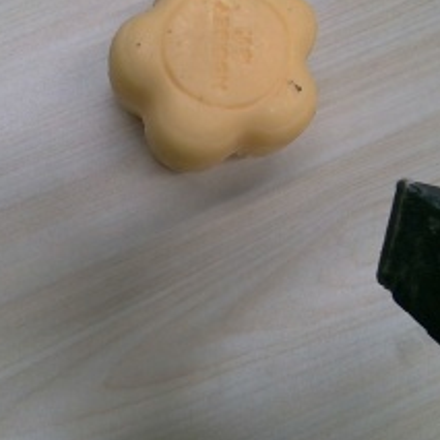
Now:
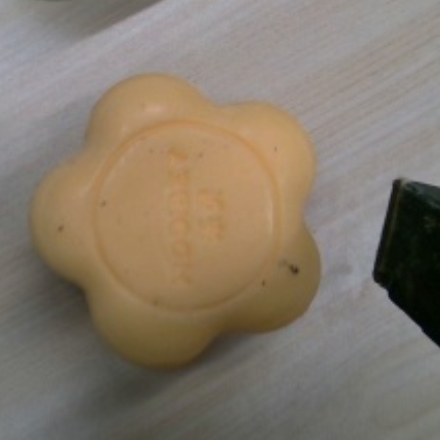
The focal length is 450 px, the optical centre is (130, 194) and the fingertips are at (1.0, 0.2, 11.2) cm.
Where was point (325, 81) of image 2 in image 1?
[326, 7]
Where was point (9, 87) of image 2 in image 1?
out of view
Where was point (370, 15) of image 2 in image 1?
out of view
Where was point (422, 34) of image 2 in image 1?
out of view
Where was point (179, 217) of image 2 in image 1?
[220, 46]
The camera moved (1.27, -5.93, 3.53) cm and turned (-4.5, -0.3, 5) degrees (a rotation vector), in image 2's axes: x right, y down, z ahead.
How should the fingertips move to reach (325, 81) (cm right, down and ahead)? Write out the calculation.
Same point in image 1: (326, 7)
Lens distortion: small
With the camera's turn undone = (326, 7) rotated by (4.5, 0.3, -5) degrees = (317, -54)
Disparity in y = -54 - 81 = -135 px
Pixels from centre = -54 - 194 = -248 px
Depth = (focal length * move down - pixels from centre * move ahead) / disparity = (450 * (-5.93) - (-248) * 3.53) / (-135) = (-2668.5 - (-875.44)) / (-135) = -1793.06 / (-135) = 13.3 cm
Right of the camera = (x - centre x) * depth / focal length = (325 - 130) * 13.3 / 450 = 5.8 cm
Down from the camera = (y - centre y) * depth / focal length = (81 - 194) * 13.3 / 450 = -3.3 cm
From the fingertips = (right, down, depth) - fingertips = (5.8, -3.3, 13.3) - (1.0, 0.2, 11.2) = (4.8, -3.5, 2.1) cm
Is that point where the fingertips would close? no
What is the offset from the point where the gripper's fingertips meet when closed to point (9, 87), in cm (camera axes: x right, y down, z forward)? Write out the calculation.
Same point in image 1: out of view, so can't triangulate
Estimated depth ~ 12.9 cm
Right of the camera = (x - centre x) * depth / focal length = (9 - 130) * 12.9 / 450 = -3.5 cm
Down from the camera = (y - centre y) * depth / focal length = (87 - 194) * 12.9 / 450 = -3.1 cm
From the fingertips = (right, down, depth) - fingertips = (-3.5, -3.1, 12.9) - (1.0, 0.2, 11.2) = (-4.5, -3.3, 1.7) cm
Is that point where the fingertips would close? no
